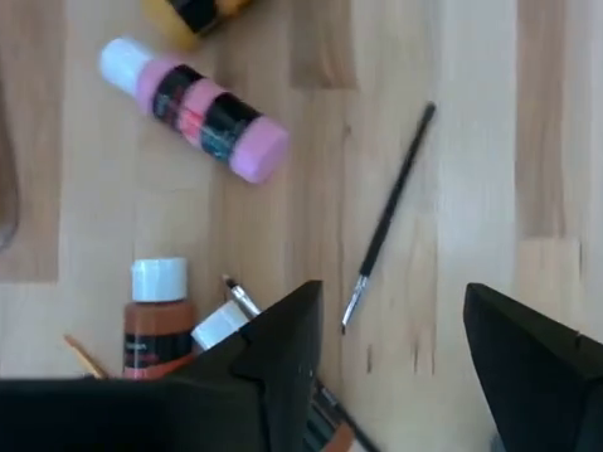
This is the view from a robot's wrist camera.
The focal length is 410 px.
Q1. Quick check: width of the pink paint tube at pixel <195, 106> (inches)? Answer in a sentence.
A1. To grasp the pink paint tube at pixel <195, 106>, the gripper must open about 1.2in.

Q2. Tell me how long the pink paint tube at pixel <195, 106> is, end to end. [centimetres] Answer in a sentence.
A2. The longest measurement of the pink paint tube at pixel <195, 106> is around 10.5cm.

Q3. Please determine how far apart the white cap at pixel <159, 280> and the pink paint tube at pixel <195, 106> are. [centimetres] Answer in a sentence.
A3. Going straight from the white cap at pixel <159, 280> to the pink paint tube at pixel <195, 106> covers 8.9cm.

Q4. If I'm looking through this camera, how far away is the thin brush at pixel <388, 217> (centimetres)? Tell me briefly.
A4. The depth of the thin brush at pixel <388, 217> is 23.3cm.

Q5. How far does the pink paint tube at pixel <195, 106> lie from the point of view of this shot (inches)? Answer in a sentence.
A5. In this image, the depth of the pink paint tube at pixel <195, 106> is roughly 8.0in.

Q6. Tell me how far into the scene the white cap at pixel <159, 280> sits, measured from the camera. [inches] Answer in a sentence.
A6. From the viewpoint of this photo, the white cap at pixel <159, 280> is 8.1in away.

